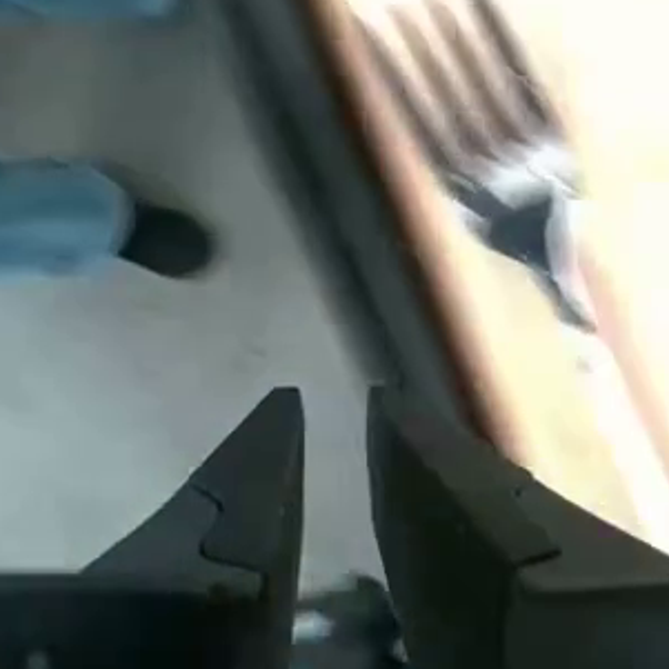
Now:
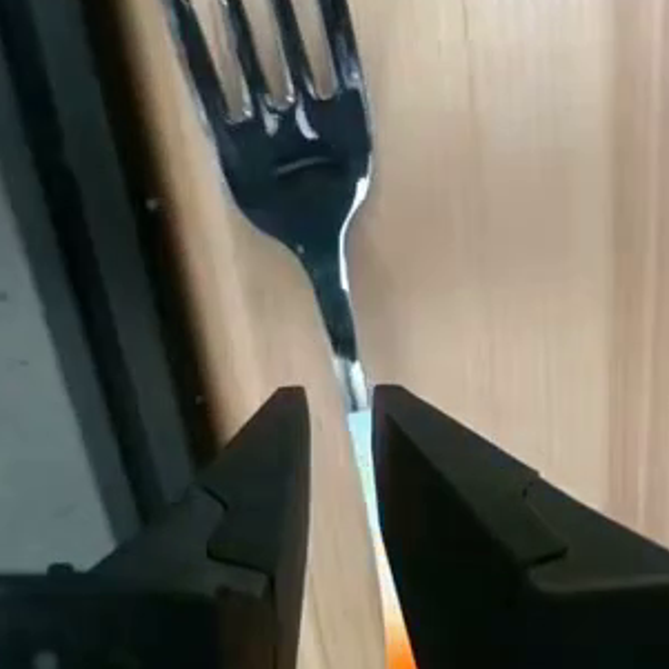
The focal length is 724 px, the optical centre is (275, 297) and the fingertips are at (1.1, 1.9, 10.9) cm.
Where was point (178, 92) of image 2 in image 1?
[417, 170]
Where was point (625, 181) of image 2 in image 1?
out of view
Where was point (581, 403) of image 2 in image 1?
out of view
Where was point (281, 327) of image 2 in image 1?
[527, 327]
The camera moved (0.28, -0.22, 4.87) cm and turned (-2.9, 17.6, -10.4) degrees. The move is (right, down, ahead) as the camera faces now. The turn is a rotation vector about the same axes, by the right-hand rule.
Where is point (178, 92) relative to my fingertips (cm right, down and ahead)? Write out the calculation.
In image 1: (417, 170)
Lens distortion: small
Without the rotation = (417, 170) rotated by (2.9, -17.6, 10.4) degrees = (218, 142)
Parallax in y = 142 - 92 = 50 px
Pixels from centre = 142 - 297 = -155 px
Depth = (focal length * move down - pixels from centre * move ahead) / parallax = (724 * (-0.22) - (-155) * 4.87) / 50 = (-159.28 - (-754.85)) / 50 = 595.57 / 50 = 11.9 cm
Right of the camera = (x - centre x) * depth / focal length = (178 - 275) * 11.9 / 724 = -1.6 cm
Down from the camera = (y - centre y) * depth / focal length = (92 - 297) * 11.9 / 724 = -3.4 cm
Offset = (right, down, depth) - fingertips = (-1.6, -3.4, 11.9) - (1.1, 1.9, 10.9) = (-2.7, -5.3, 1.0) cm
If I closed now, would that point be between the fingertips? no
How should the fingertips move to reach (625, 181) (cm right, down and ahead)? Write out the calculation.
In image 1: out of view, so can't triangulate
Depth by eye ~ 12.5 cm
Right of the camera = (x - centre x) * depth / focal length = (625 - 275) * 12.5 / 724 = 6.0 cm
Down from the camera = (y - centre y) * depth / focal length = (181 - 297) * 12.5 / 724 = -2.0 cm
Offset = (right, down, depth) - fingertips = (6.0, -2.0, 12.5) - (1.1, 1.9, 10.9) = (4.9, -3.9, 1.6) cm
If I closed now, would that point be between the fingertips? no
